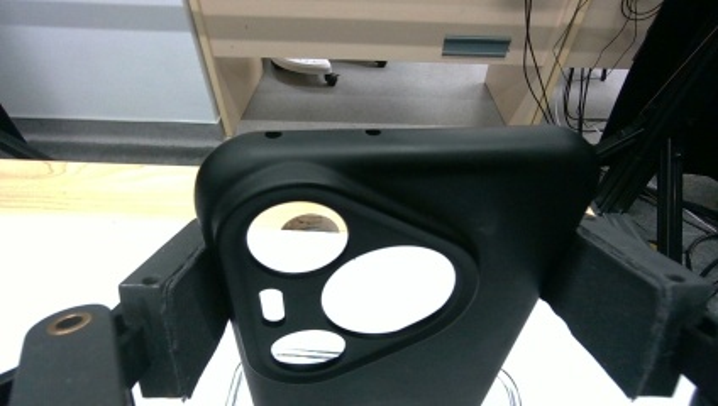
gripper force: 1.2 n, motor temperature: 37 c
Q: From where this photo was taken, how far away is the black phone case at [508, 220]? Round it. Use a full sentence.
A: Measured from the camera, the black phone case at [508, 220] is 3 inches away.
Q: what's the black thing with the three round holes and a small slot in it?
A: it's a phone case with cutouts for the cameras.
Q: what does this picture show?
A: a black phone case is held between two dark gripper fingers above a white surface, with office furniture in the background.
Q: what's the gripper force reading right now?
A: the gripper force is 1.2 n.
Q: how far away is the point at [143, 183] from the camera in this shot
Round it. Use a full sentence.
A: The estimated depth of the point at [143, 183] from the camera is 14 inches.
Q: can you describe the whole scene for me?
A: a gripper with dark padded fingers is holding an empty black phone case upright over a white surface with a light wood edge. behind it there's a light wood desk on a grey floor, with part of a wheeled chair base showing underneath. black cables hang down on the right side.
